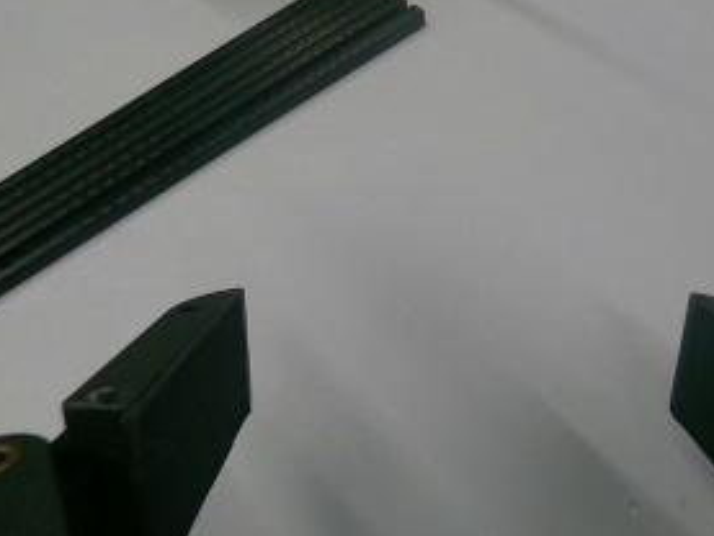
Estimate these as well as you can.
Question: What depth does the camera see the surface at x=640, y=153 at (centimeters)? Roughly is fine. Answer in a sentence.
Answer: The surface at x=640, y=153 appears at a camera distance of 16 cm.

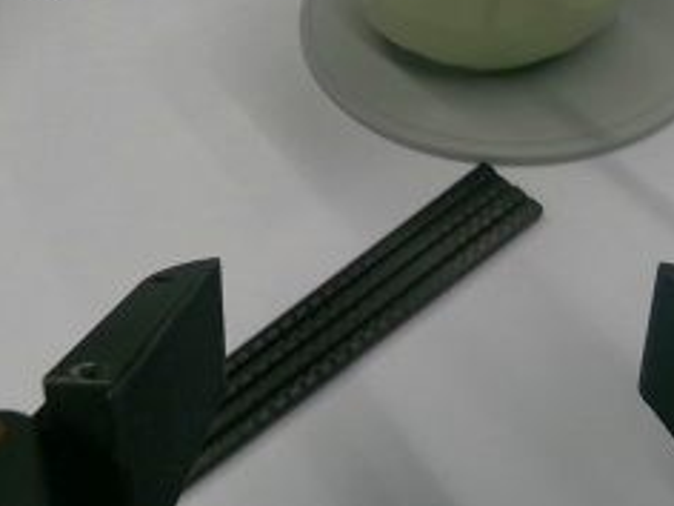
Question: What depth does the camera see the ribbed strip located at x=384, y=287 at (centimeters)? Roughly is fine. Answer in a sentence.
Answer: The ribbed strip located at x=384, y=287 appears at a camera distance of 18 cm.

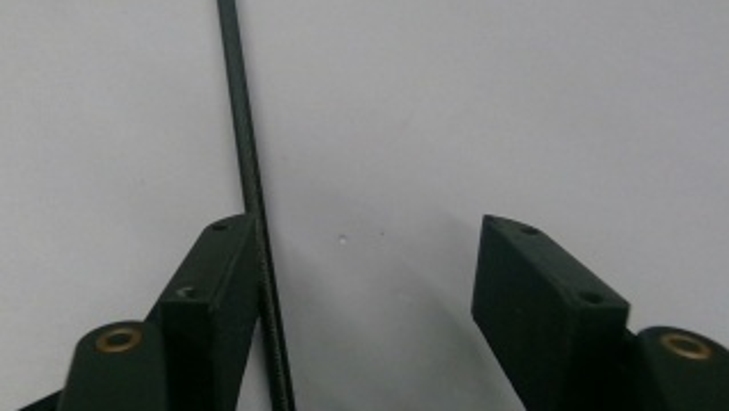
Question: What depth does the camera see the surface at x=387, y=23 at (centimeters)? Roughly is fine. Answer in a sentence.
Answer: The surface at x=387, y=23 appears at a camera distance of 16 cm.

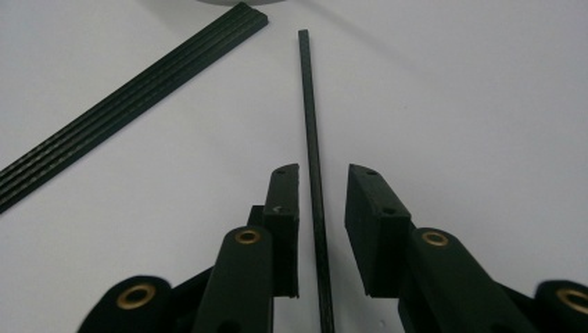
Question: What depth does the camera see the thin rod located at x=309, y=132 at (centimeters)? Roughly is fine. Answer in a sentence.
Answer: The thin rod located at x=309, y=132 appears at a camera distance of 15 cm.

